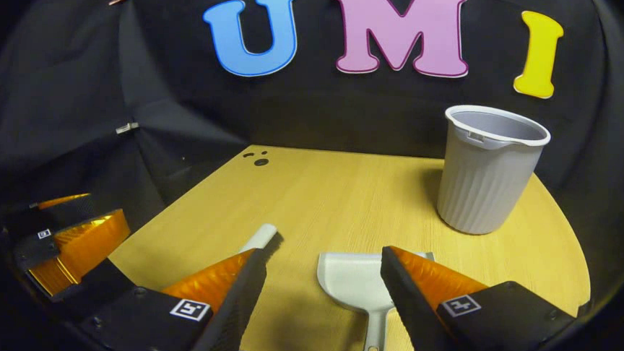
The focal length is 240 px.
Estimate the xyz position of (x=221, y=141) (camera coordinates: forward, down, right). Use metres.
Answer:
(0.752, -0.129, -0.317)

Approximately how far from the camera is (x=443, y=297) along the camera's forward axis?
81mm

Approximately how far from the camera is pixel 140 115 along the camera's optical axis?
63.5 cm

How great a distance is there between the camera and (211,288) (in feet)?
0.306

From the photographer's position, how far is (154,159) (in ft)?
2.507

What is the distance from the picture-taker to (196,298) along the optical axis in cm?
8.3

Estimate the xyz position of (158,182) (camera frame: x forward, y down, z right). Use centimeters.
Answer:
(81.4, 4.9, -64.1)

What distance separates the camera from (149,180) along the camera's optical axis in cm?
79.8

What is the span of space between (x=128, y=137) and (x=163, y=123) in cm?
18.8

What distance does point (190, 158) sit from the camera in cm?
80.0

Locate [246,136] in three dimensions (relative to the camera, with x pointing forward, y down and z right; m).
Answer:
(0.731, -0.144, -0.217)

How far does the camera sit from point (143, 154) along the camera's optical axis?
2.442 ft

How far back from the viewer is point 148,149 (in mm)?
729
